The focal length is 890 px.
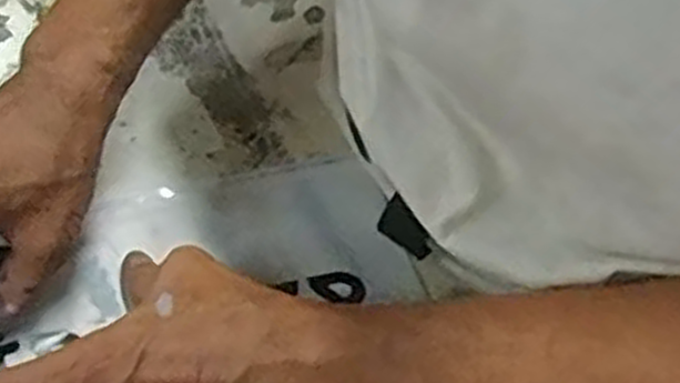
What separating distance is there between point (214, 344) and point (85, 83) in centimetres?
12.9

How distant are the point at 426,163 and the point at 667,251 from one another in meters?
0.094

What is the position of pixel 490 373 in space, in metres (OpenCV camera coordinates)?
(0.050, 0.063, 0.320)

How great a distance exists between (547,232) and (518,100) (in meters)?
0.083

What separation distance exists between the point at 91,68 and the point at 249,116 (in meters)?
0.128

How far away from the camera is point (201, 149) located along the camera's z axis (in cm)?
47.5

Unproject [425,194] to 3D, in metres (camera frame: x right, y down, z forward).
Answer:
(0.032, 0.002, 0.375)

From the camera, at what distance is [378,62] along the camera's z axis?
1.258ft

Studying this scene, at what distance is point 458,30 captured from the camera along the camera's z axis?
0.315m

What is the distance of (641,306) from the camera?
0.326 metres

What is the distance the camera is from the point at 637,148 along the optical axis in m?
0.285

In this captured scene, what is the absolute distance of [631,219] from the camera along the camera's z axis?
31.8cm

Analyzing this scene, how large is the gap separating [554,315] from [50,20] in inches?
9.58

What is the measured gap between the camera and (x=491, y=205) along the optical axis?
37.9cm

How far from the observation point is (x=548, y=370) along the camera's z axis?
31.8cm

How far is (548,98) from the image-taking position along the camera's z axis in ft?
0.972

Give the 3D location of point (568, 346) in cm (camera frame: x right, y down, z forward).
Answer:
(7.5, 5.3, 32.0)
